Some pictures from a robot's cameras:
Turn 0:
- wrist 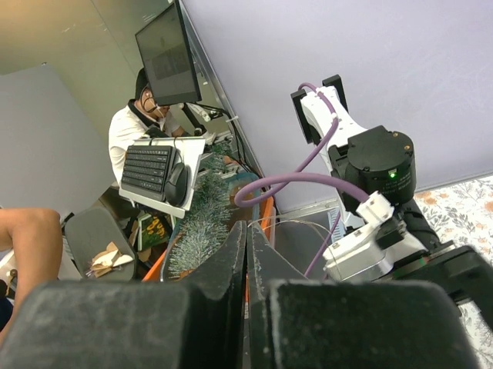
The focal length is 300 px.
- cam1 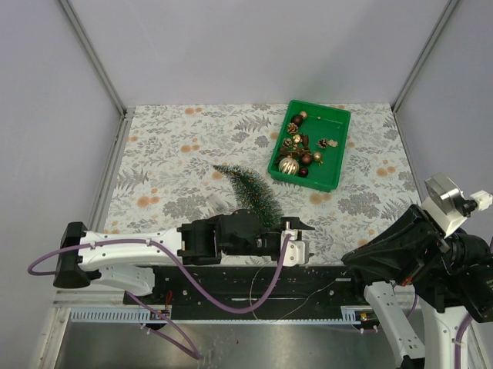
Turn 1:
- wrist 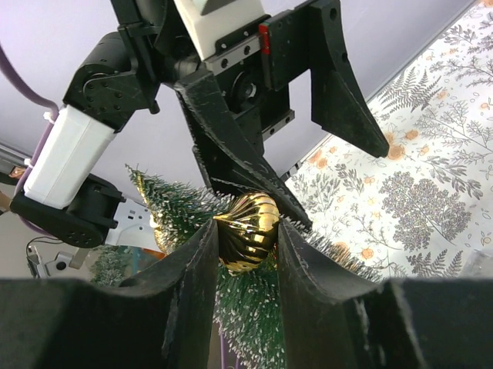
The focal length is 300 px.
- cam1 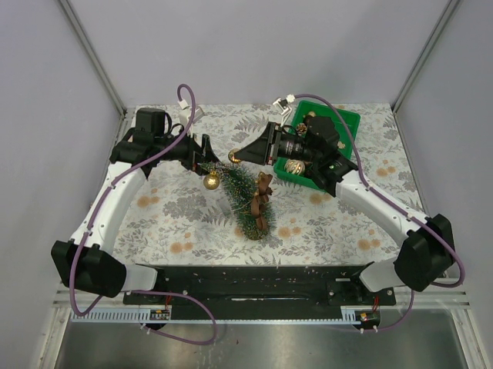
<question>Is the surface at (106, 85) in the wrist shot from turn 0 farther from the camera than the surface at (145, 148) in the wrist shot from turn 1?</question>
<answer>Yes.</answer>
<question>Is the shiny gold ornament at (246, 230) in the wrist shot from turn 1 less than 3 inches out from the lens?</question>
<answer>No.</answer>
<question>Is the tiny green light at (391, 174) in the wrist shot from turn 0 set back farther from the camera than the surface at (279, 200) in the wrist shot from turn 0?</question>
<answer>No.</answer>
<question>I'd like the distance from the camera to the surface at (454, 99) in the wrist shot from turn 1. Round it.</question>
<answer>19 inches.</answer>
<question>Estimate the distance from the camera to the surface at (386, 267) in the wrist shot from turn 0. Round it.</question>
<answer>9 inches.</answer>
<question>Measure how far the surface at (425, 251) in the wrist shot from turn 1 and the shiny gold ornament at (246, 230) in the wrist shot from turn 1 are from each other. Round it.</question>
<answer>15 inches.</answer>
